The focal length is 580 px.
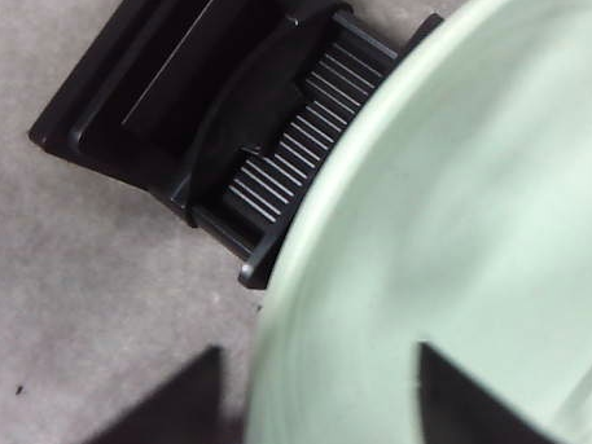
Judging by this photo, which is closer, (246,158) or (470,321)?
(470,321)

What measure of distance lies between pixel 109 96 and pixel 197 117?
46 mm

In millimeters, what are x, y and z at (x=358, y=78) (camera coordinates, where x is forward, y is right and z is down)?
(236, 25, -58)

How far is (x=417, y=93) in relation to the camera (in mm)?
93

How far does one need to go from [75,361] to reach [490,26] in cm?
24.0

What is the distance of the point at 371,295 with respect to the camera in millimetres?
128

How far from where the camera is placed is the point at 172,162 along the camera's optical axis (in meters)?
0.236

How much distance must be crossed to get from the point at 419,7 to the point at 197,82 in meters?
0.102

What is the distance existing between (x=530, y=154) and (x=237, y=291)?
15.1 centimetres

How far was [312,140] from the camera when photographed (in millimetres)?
237

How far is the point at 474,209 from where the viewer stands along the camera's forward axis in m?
0.142

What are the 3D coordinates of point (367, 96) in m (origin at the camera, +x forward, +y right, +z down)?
(0.234, 0.029, -0.051)

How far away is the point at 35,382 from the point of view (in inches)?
10.84

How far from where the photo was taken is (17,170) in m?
0.287

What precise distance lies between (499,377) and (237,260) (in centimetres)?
12.7

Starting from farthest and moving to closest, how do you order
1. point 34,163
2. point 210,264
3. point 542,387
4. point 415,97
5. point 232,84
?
point 34,163, point 210,264, point 232,84, point 542,387, point 415,97

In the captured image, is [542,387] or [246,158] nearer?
[542,387]

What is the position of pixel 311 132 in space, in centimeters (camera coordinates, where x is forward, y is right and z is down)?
(23.8, 0.6, -3.6)

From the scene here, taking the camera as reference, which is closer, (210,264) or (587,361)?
(587,361)

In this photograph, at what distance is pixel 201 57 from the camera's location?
220mm

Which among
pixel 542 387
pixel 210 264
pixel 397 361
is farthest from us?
pixel 210 264

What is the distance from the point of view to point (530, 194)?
0.150m

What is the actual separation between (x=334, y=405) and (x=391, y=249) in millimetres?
37
